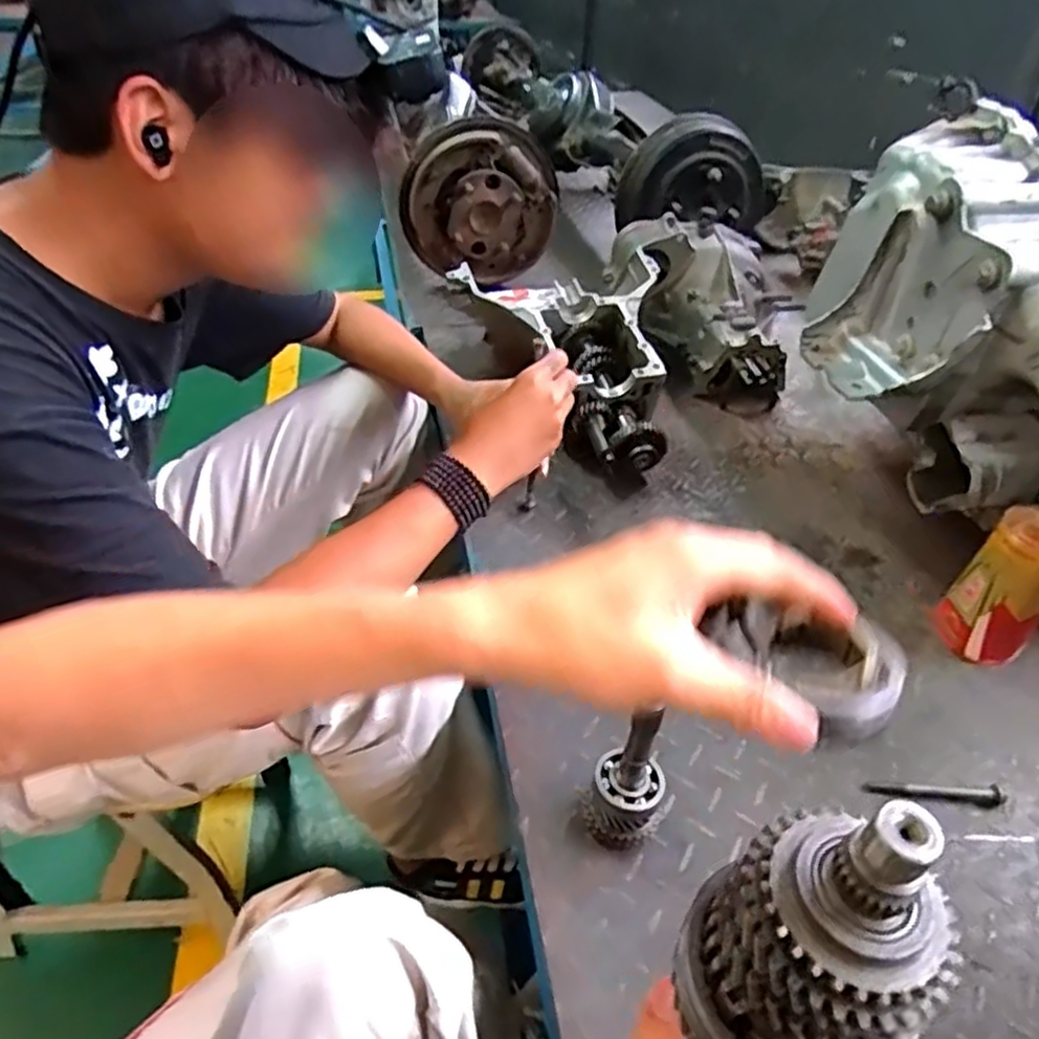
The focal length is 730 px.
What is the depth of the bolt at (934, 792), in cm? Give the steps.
Edges: (863, 791), (1006, 793)
True size ≈ 11.2 cm
Size in the image = sqrt((1006 - 863)^2 + (793 - 791)^2) = 143 px
Depth = focal length * true size / size in the image = 730 * 11.2 / 143 = 57.2 cm
